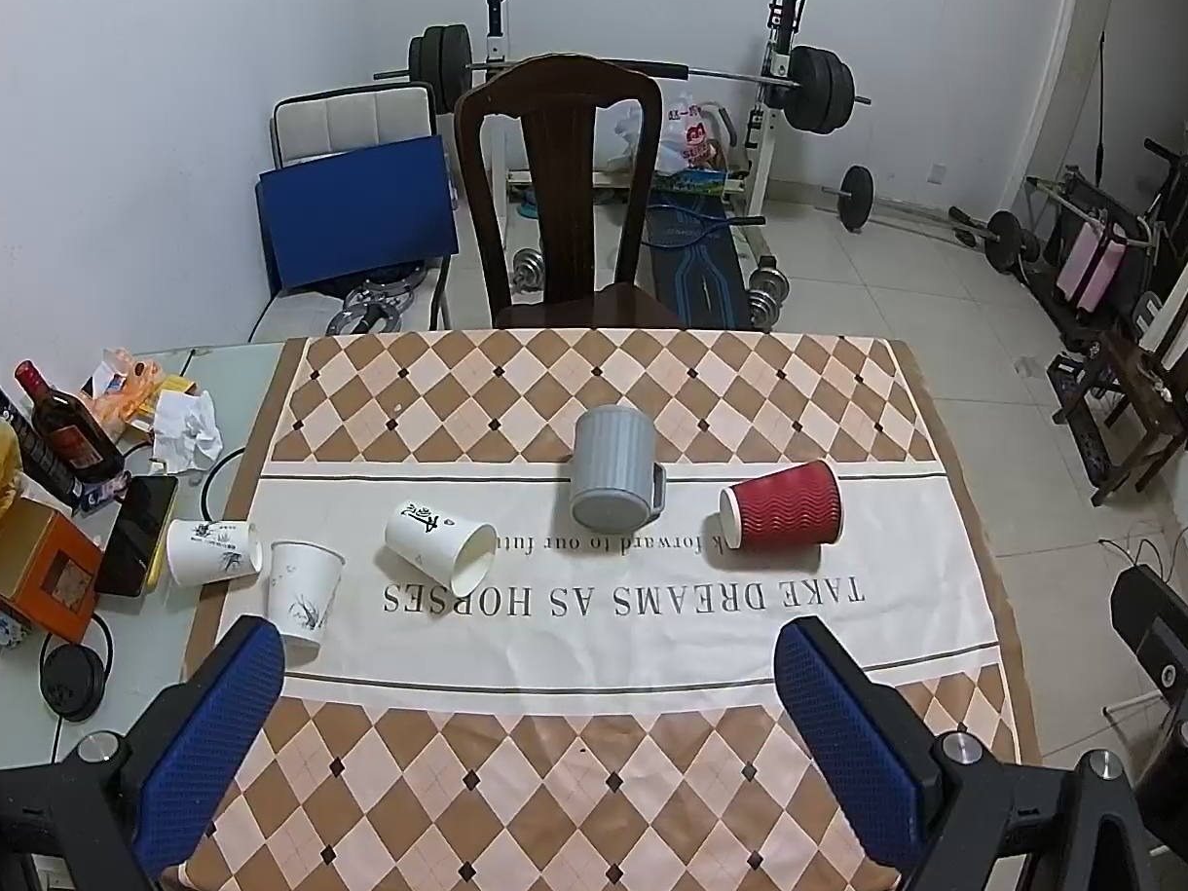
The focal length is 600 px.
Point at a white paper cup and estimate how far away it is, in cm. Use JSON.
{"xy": [448, 547], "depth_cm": 51.0}
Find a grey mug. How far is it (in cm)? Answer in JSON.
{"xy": [615, 476], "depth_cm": 54.3}
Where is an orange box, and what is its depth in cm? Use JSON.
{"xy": [42, 565], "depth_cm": 45.6}
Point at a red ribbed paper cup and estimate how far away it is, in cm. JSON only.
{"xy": [789, 507], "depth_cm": 51.9}
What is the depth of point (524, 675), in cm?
50.3
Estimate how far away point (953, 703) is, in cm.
44.5
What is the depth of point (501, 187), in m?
2.103
